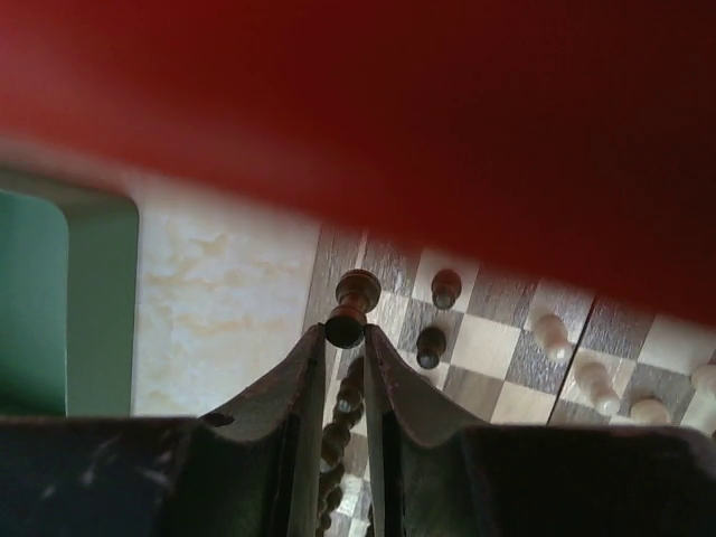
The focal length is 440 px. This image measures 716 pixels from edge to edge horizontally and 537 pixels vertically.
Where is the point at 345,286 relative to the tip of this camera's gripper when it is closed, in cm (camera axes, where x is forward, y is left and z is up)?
(1.5, 0.1, 1.5)

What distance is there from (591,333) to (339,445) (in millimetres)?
138

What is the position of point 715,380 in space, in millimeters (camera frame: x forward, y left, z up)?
(201, -166, -50)

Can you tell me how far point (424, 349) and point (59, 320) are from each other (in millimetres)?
285

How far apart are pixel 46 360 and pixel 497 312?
1.132 feet

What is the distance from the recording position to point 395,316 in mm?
240

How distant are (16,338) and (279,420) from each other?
38.1 centimetres

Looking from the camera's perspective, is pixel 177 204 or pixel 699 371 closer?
pixel 699 371

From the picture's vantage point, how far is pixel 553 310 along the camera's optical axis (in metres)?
0.219

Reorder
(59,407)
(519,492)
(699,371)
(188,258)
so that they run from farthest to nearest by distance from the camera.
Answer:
(59,407) > (188,258) > (699,371) > (519,492)

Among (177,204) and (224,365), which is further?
(224,365)

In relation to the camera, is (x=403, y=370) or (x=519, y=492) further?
(x=403, y=370)

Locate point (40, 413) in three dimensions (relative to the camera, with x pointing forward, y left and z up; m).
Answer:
(0.353, 0.258, -0.115)

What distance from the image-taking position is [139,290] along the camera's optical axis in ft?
1.010

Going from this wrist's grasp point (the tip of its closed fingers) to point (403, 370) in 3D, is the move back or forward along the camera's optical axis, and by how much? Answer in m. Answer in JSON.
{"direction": "back", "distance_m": 0.049}

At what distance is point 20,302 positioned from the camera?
0.337 m

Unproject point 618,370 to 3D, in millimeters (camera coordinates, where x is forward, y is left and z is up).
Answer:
(219, -131, -50)

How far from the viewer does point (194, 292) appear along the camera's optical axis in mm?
297

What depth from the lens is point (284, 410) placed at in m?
0.077

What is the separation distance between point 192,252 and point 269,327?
0.071 meters

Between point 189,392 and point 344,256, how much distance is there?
0.170 m

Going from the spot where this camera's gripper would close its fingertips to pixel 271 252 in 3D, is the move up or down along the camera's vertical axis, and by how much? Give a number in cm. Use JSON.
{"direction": "up", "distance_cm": 3.3}

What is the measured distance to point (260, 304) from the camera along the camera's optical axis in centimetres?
28.8

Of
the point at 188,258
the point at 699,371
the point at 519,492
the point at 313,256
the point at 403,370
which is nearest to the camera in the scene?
the point at 519,492

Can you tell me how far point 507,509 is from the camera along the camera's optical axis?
30 millimetres

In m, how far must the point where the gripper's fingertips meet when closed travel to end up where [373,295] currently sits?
0.019

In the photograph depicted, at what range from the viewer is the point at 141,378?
0.327 m
